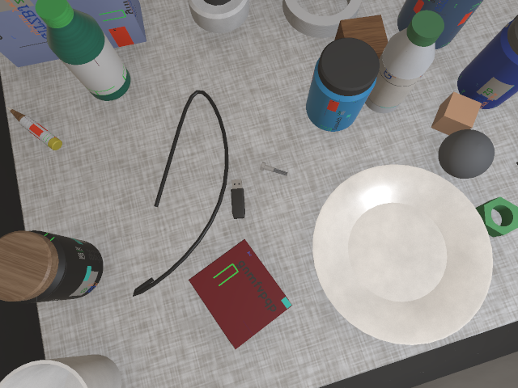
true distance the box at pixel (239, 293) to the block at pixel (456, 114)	32.2 centimeters
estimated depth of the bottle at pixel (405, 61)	36.8 centimeters
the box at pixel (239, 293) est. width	7.3 centimeters
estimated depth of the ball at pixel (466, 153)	39.7 centimeters
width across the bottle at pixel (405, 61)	4.7 centimeters
